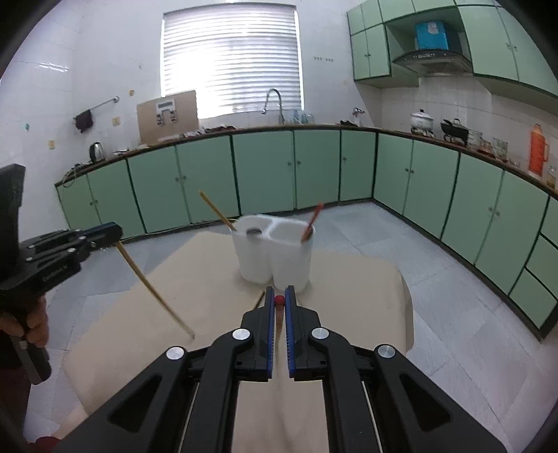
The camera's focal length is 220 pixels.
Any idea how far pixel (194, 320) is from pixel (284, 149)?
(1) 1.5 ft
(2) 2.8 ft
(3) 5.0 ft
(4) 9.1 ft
(3) 5.0 ft
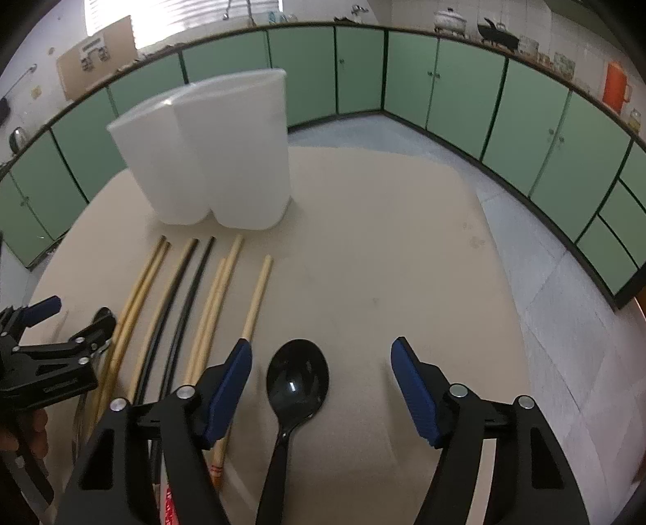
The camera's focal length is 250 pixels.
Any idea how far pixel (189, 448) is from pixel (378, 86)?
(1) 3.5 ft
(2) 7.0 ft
(2) 7.0 ft
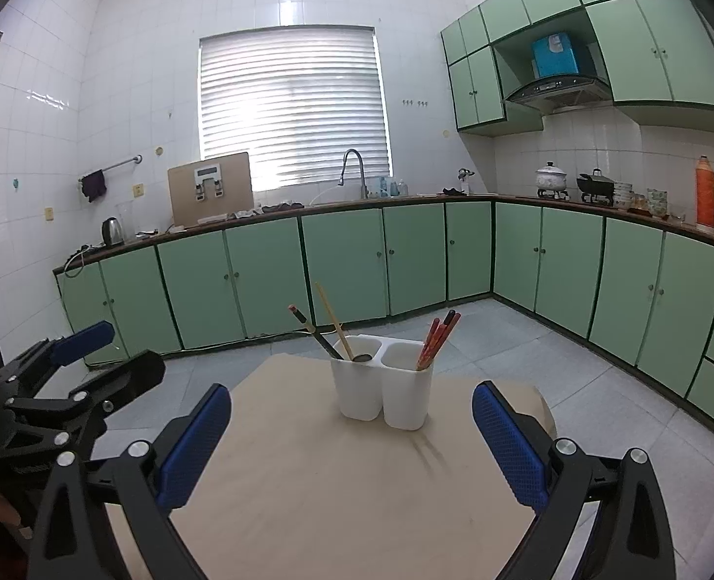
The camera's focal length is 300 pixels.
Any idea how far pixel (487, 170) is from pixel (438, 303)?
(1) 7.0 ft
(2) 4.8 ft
(2) 4.8 ft
